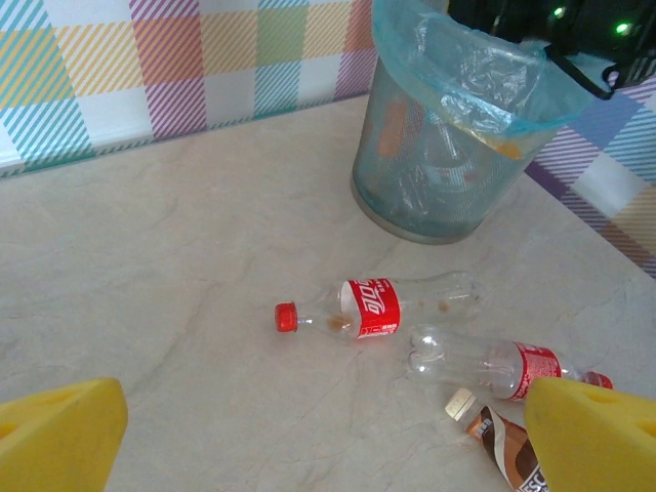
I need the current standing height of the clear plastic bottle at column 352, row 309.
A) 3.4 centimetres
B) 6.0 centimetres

B) 6.0 centimetres

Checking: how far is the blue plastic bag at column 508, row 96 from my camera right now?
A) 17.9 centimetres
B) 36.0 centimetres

B) 36.0 centimetres

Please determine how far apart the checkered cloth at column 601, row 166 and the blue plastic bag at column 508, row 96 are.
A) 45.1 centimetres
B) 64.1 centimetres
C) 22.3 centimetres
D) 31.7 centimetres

A) 45.1 centimetres

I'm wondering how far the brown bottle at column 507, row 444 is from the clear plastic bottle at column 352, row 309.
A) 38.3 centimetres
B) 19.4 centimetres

B) 19.4 centimetres

